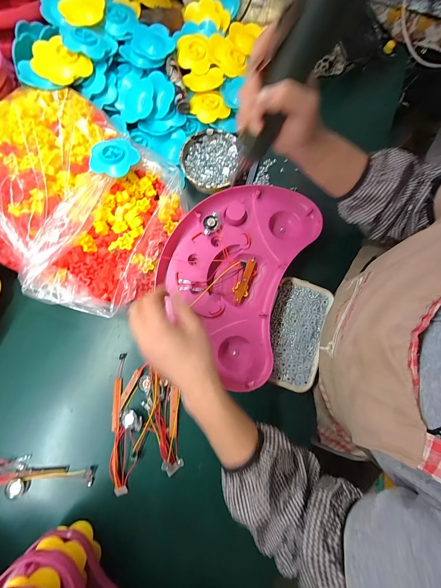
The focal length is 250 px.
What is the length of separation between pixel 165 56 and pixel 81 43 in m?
0.145

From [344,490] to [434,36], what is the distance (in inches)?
34.34

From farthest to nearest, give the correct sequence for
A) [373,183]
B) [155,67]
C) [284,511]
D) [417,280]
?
[155,67] > [373,183] > [284,511] > [417,280]

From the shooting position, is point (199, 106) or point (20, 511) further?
point (199, 106)

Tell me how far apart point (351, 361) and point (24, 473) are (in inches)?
19.72

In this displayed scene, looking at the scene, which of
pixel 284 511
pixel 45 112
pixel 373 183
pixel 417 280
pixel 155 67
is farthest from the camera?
pixel 155 67

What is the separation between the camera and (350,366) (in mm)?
252

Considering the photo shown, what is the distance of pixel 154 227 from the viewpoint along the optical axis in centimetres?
43.8

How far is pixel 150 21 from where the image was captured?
495 mm

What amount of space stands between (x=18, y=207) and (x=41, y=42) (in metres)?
0.297

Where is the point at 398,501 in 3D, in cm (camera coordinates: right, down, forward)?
(14.6, 17.0, 20.7)

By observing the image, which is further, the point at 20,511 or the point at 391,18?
the point at 391,18

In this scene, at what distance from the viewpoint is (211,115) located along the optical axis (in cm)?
48.5

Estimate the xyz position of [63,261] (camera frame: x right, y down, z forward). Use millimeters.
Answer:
(-256, -53, 414)

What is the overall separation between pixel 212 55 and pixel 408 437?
26.98 inches

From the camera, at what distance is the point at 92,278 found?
424 millimetres

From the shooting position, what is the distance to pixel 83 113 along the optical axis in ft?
1.491

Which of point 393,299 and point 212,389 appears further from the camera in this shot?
point 212,389

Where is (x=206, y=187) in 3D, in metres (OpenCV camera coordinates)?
(-0.025, -0.188, 0.446)

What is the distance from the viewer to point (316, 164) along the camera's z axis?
1.095 ft

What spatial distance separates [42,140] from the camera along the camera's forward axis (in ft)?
1.405

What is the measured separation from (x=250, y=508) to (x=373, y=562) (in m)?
0.111

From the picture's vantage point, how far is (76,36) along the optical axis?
1.431 ft
